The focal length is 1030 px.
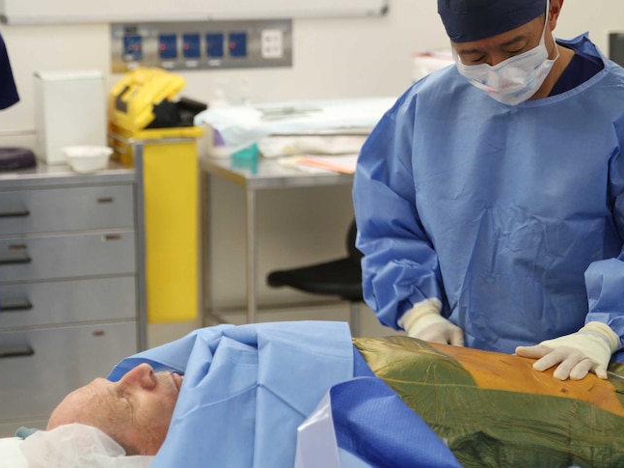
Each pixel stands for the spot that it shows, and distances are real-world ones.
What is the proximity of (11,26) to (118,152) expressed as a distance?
0.54 metres

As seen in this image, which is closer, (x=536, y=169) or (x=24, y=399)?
(x=536, y=169)

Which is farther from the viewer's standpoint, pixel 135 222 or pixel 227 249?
pixel 227 249

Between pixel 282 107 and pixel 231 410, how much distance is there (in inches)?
83.9

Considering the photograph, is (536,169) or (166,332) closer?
(536,169)

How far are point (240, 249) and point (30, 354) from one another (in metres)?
0.94

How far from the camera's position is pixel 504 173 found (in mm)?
1778

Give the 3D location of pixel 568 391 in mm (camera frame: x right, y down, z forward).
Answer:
(362, 222, 1460)

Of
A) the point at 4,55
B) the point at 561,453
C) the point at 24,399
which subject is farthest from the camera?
the point at 24,399

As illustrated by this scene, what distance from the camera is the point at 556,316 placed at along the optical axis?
1750 millimetres

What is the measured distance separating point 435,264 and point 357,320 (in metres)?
1.74

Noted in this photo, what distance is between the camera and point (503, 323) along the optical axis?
1793mm

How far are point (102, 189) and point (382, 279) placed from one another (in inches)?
57.7

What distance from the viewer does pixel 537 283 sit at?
175 centimetres

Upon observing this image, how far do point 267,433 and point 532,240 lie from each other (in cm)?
61

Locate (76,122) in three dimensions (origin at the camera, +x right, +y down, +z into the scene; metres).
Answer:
(-0.73, -0.35, 3.21)

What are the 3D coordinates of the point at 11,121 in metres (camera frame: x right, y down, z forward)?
(-1.00, -0.37, 3.43)

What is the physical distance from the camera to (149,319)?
10.9 feet

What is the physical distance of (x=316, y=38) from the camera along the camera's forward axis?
370 cm

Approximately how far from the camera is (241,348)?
150cm

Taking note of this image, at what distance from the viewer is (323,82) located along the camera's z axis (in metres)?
3.75

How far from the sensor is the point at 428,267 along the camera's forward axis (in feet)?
6.07

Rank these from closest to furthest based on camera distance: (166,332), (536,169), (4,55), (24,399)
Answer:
1. (536,169)
2. (4,55)
3. (24,399)
4. (166,332)
